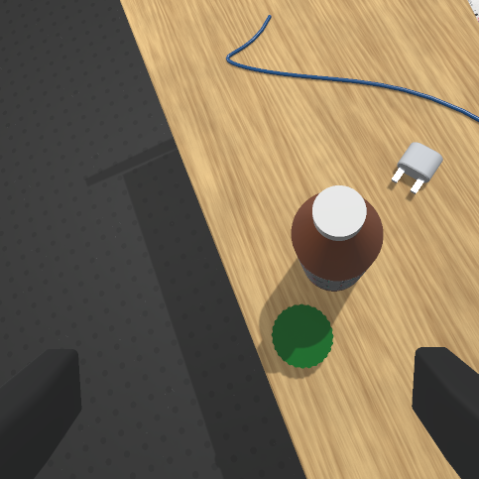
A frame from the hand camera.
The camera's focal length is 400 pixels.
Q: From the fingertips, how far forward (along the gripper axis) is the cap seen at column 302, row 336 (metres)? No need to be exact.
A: 0.25 m.
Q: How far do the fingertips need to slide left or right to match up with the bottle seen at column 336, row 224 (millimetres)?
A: Right 50 mm.
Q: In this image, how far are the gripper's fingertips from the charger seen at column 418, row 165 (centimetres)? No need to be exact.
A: 35 cm.
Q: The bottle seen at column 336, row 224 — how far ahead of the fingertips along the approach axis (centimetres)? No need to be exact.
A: 11 cm.
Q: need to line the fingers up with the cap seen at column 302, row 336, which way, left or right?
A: Right.
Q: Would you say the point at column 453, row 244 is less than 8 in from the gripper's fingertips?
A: No.
